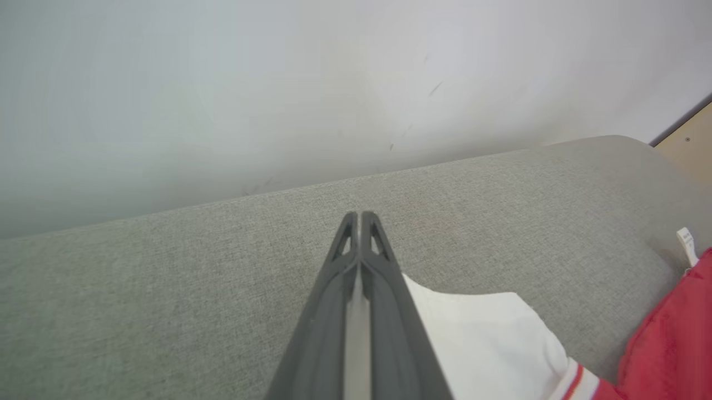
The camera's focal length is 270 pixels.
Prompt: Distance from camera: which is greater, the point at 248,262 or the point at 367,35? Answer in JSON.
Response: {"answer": "point at 367,35"}

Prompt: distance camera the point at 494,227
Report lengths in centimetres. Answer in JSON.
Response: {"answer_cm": 19.4}

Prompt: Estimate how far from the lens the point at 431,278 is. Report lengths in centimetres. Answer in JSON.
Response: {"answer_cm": 15.6}

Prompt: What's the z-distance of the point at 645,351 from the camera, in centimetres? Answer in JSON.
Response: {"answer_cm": 14.2}

